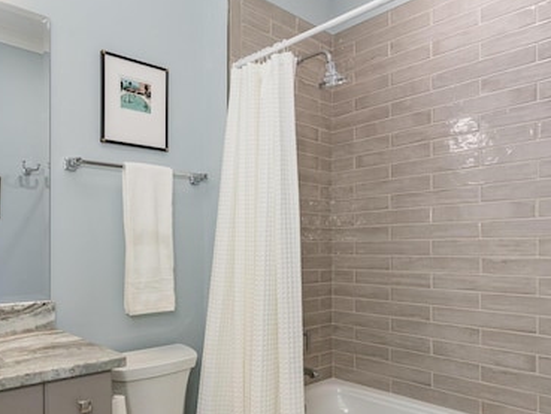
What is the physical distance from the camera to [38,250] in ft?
5.15

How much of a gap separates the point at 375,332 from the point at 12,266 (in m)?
1.87

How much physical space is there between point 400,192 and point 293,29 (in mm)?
1036

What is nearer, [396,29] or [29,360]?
[29,360]

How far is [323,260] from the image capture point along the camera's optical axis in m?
2.65

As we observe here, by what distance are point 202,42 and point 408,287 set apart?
63.8 inches

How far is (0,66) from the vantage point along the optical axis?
60.9 inches

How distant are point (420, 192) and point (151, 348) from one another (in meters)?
1.53

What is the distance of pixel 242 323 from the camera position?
181 centimetres

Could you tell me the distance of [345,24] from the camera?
9.20ft

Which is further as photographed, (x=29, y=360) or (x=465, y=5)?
(x=465, y=5)

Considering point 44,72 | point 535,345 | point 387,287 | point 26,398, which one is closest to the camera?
point 26,398

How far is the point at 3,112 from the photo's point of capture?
153cm

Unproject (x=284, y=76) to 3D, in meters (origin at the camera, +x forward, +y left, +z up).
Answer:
(1.90, -0.02, 0.52)

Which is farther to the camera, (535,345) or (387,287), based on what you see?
(387,287)

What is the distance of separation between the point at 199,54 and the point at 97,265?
117cm

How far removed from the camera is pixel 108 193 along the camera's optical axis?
1808 millimetres

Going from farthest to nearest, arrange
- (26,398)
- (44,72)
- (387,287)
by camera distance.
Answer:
1. (387,287)
2. (44,72)
3. (26,398)

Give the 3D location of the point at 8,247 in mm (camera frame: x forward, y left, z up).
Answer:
(1500, 985, -145)

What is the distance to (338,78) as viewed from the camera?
6.38 feet

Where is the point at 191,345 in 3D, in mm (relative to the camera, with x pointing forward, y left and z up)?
(2090, 408, -678)

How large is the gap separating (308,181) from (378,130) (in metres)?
0.45

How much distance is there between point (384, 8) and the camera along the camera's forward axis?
8.64 feet
